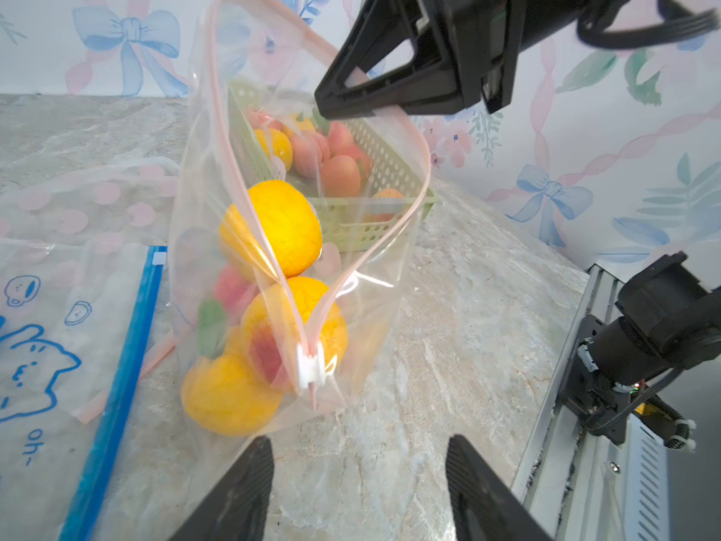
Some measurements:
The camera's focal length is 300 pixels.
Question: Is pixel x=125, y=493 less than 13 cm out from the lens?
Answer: No.

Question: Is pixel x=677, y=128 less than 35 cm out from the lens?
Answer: No.

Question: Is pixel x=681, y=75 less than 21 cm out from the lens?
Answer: No.

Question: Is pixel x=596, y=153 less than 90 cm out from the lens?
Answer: Yes.

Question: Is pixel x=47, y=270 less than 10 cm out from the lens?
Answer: No.

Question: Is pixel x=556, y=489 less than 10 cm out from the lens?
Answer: No.

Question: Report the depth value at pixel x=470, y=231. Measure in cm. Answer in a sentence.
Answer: It's about 54.8 cm away.

